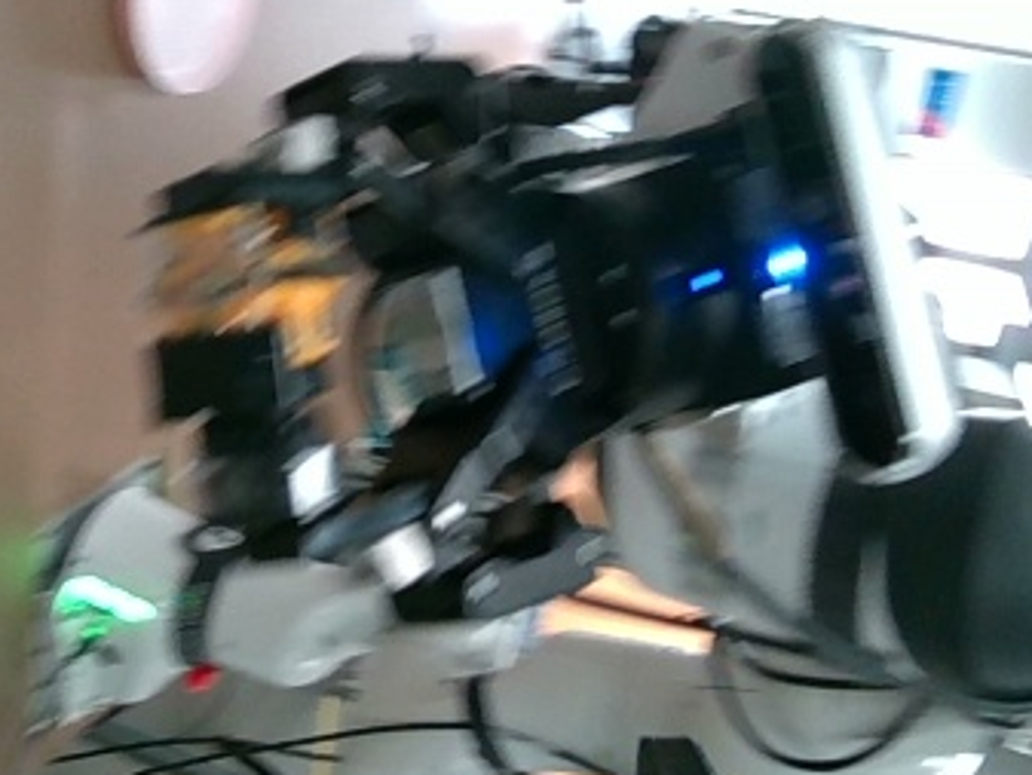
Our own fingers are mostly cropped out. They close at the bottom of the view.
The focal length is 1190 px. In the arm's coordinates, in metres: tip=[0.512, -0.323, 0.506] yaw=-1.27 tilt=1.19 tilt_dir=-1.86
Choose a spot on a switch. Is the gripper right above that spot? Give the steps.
Switch: at (252, 286)
Spot straight below the gripper: left of the picture
Offset right in the picture ≈ 0.148 m
Offset up in the picture ≈ -0.040 m
Picture right, in the arm's axes = (cos(yaw), sin(yaw)) = (cos(-1.27), sin(-1.27)) = (0.296, -0.955)
Picture up, in the arm's axes = (-sin(yaw), cos(yaw)) = (0.955, 0.296)
Move = offset right * picture right + offset up * picture up = 0.148 * (0.296, -0.955) + (-0.040) * (0.955, 0.296) = (0.006, -0.153) m
Goal = tip + move = (0.512, -0.323) + (0.006, -0.153) = (0.518, -0.476) m
Distance to move = sqrt(0.006^2 + (-0.153)^2) = 0.153 m
Lined up (within 0.02 m)? 0.153 >= 0.02, so no
